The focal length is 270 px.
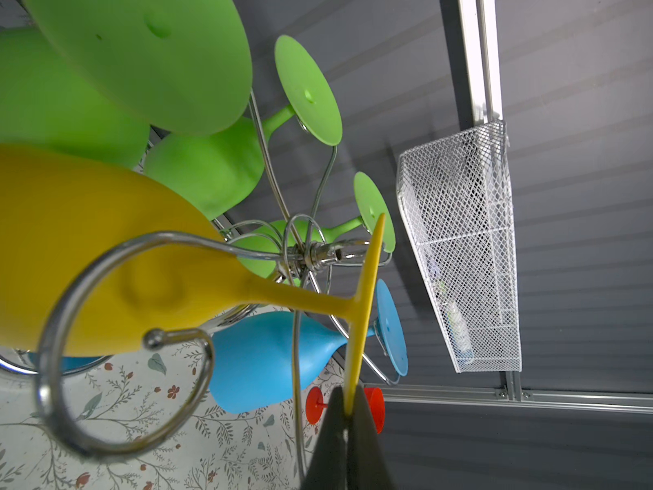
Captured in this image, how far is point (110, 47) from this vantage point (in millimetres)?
93

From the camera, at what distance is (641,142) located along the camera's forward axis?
11.64 inches

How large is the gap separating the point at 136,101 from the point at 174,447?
45.2cm

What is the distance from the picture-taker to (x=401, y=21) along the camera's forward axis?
29.1 centimetres

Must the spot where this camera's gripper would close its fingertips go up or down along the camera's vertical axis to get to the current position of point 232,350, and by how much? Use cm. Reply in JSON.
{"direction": "down", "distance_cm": 3.8}

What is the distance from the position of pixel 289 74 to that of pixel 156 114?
4.46 inches

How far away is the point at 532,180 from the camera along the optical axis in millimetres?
359

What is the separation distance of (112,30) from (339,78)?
29.6 centimetres

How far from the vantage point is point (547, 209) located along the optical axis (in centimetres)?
37.9

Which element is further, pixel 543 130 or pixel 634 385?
pixel 634 385

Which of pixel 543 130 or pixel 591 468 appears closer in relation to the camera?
pixel 543 130

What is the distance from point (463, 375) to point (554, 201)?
0.570 meters

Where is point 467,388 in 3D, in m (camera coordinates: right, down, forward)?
(0.429, 0.406, 0.803)

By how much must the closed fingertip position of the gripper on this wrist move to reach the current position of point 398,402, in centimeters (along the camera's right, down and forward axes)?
(23.6, 44.0, 80.7)

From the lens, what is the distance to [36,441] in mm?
292

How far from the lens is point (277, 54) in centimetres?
18.0

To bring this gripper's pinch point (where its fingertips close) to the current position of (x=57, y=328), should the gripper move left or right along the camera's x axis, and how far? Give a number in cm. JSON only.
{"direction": "left", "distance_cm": 6.7}

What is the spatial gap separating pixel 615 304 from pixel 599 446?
1.330 feet

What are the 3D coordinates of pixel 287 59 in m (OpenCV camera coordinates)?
(-0.026, -0.117, 0.189)

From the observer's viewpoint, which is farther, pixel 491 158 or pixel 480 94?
pixel 491 158

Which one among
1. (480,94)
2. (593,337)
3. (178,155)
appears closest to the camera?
(178,155)

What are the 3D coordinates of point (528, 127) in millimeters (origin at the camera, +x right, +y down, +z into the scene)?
(249, -135, 320)

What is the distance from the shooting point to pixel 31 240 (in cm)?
9.5

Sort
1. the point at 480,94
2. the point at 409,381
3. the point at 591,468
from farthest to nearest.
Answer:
the point at 409,381 > the point at 591,468 > the point at 480,94

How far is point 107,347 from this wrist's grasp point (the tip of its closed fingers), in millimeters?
90

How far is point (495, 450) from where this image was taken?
69.4 centimetres
